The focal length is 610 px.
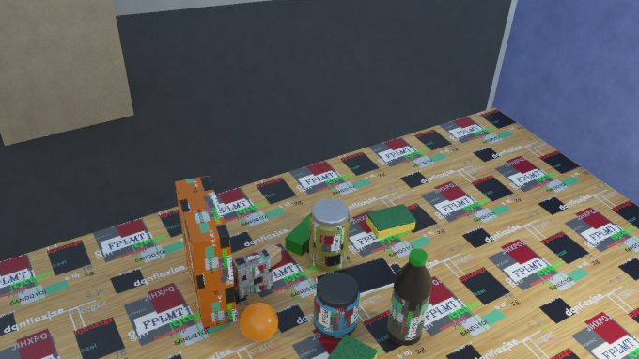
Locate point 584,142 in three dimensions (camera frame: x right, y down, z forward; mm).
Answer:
(678, -95, 1551)

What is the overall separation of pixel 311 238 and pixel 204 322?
10.39 inches

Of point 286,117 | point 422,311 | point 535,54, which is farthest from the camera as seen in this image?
point 286,117

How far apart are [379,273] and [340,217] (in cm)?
15.7

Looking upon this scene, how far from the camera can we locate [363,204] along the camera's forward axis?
1433 mm

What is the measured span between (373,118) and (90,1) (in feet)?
4.263

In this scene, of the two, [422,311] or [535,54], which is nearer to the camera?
[422,311]

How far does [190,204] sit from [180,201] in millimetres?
19

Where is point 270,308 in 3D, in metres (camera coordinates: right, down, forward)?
(-0.089, 0.234, 1.104)

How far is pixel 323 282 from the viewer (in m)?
1.101

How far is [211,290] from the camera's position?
1080 mm

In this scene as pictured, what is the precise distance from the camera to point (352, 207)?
142.4 centimetres

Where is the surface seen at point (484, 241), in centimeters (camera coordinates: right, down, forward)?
(36.6, 13.9, 134.3)

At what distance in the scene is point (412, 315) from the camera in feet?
3.487

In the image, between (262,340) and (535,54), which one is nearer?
(262,340)

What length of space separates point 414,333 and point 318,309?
0.181 metres

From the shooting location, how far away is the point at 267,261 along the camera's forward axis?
116.9 centimetres

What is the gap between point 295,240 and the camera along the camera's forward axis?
128.4 centimetres

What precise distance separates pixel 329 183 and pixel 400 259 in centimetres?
29.6

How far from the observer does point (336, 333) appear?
1.108 metres

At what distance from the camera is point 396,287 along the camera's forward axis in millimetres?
1051

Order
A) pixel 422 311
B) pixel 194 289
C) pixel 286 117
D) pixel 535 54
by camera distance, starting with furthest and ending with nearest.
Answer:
pixel 286 117
pixel 535 54
pixel 194 289
pixel 422 311
